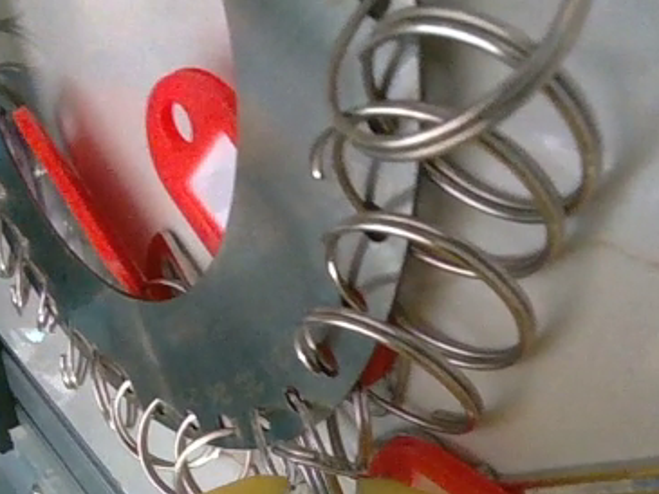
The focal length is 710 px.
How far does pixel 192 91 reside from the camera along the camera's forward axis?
0.093m

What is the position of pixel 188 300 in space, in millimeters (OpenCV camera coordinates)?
(-22, 8, 112)

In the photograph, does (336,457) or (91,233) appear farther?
(91,233)

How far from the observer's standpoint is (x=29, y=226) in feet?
0.506

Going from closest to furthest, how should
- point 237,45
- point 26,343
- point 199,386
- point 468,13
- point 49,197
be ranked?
point 468,13 → point 237,45 → point 199,386 → point 49,197 → point 26,343

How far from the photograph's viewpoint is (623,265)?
0.061 meters

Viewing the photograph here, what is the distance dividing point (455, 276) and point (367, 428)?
28mm

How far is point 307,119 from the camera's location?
0.077 meters

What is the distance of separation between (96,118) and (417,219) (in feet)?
0.257

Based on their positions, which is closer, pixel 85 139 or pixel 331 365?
pixel 331 365

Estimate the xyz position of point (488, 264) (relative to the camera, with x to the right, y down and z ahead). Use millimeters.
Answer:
(15, 2, 67)

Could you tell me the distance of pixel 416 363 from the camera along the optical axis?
0.086 metres

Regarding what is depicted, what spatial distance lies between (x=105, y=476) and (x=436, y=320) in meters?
0.183

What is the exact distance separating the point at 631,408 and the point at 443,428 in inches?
0.97

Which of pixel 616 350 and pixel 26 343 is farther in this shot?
pixel 26 343

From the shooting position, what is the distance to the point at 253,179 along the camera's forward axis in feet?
0.286

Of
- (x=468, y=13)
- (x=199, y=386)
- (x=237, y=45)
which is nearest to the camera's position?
(x=468, y=13)

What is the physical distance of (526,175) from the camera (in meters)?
0.061

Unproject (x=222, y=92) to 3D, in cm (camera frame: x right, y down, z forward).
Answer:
(-1.4, -2.0, 9.0)

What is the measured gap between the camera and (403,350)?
78 mm

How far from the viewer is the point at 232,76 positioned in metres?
0.094
